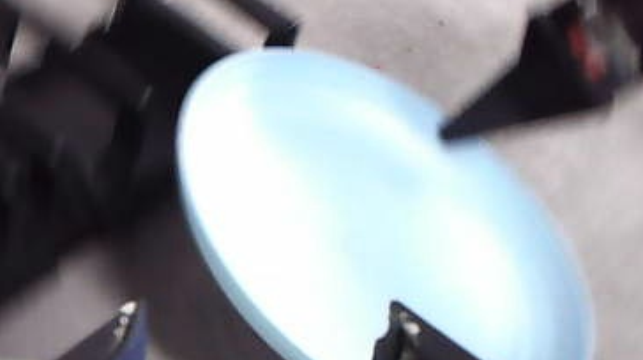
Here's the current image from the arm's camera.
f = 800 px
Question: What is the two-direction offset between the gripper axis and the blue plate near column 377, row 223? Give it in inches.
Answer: 2.2 right, 3.8 down

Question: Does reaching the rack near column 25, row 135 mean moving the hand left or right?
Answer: left

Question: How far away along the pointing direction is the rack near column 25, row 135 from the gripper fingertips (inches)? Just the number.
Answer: 8.2

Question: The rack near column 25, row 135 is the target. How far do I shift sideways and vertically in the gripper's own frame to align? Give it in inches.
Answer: 4.0 left, 1.3 down

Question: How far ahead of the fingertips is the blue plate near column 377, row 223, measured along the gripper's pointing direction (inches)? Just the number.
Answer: 10.2

